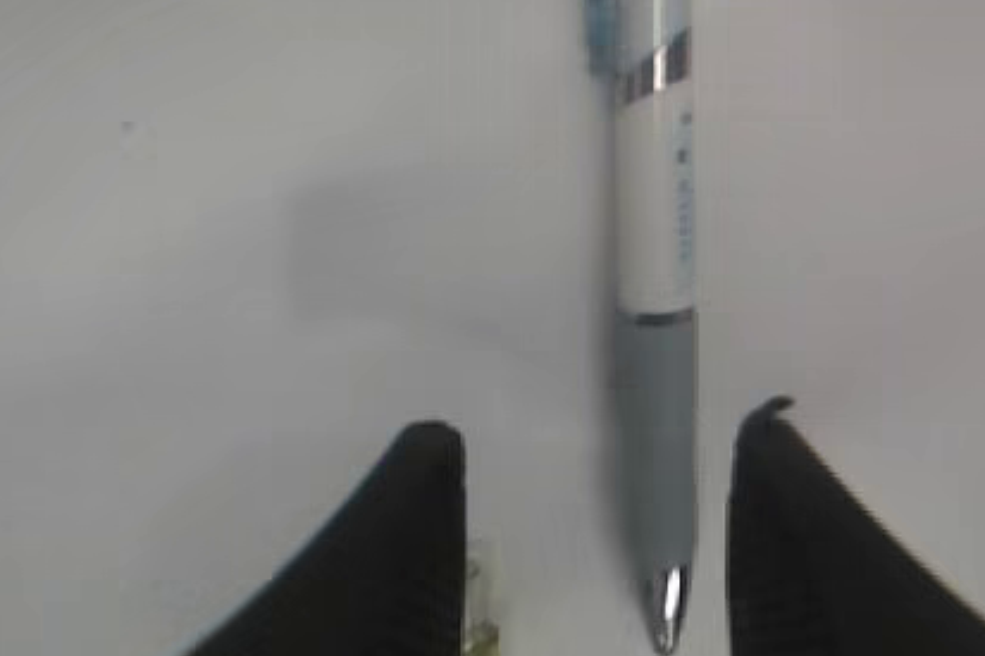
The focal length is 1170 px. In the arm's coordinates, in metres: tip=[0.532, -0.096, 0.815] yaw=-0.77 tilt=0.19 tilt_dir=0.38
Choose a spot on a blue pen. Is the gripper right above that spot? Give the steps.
Blue pen: pixel (654, 213)
Where the gripper would land: (564, 334)
Offset right in the image ~ 0.013 m
Offset up in the image ~ 0.020 m
Image right, in the arm's axes = (cos(yaw), sin(yaw)) = (cos(-0.77), sin(-0.77)) = (0.718, -0.696)
Image up, in the arm's axes = (-sin(yaw), cos(yaw)) = (0.696, 0.718)
Move = offset right * image right + offset up * image up = 0.013 * (0.718, -0.696) + 0.020 * (0.696, 0.718) = (0.023, 0.005) m
Target = tip + move = (0.532, -0.096) + (0.023, 0.005) = (0.555, -0.091) m
Distance to move = sqrt(0.023**2 + 0.005**2) = 0.024 m
Lined up (within 0.02 m)? 0.024 >= 0.02, so no
